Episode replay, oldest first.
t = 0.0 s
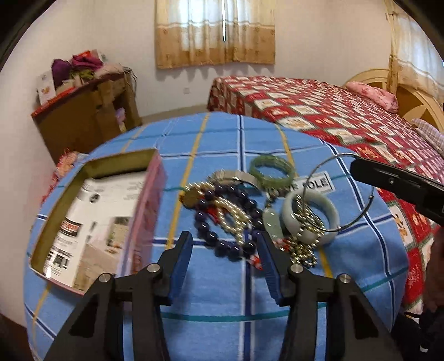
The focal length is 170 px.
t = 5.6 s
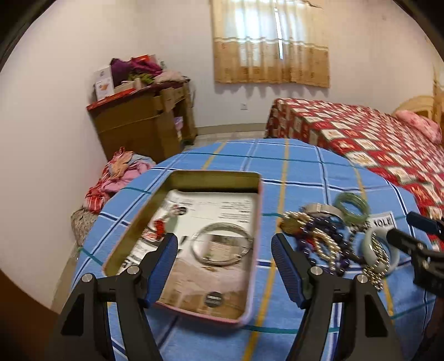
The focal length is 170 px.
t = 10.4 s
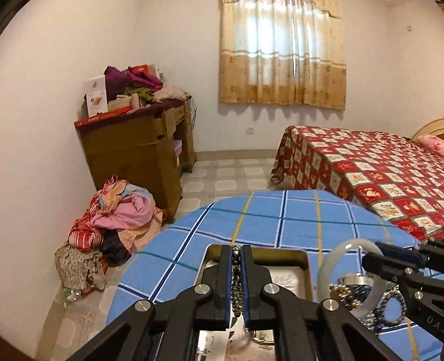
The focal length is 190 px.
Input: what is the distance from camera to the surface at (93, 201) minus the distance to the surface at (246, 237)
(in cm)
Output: 69.8 cm
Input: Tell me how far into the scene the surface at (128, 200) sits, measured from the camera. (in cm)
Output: 105.3 cm
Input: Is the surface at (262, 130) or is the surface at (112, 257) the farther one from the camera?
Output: the surface at (262, 130)
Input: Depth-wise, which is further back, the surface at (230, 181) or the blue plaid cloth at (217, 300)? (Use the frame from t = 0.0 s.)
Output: the surface at (230, 181)
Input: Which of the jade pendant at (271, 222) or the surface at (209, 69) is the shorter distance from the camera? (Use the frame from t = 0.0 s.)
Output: the jade pendant at (271, 222)
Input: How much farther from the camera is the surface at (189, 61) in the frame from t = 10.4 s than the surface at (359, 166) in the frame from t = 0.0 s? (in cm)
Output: 168.4 cm
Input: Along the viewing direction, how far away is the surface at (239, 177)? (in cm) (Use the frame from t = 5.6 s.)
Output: 25.2 cm
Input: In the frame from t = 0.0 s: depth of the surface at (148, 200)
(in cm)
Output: 16.7 cm
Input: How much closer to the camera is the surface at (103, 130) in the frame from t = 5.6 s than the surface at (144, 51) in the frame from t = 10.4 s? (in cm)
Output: 66.9 cm
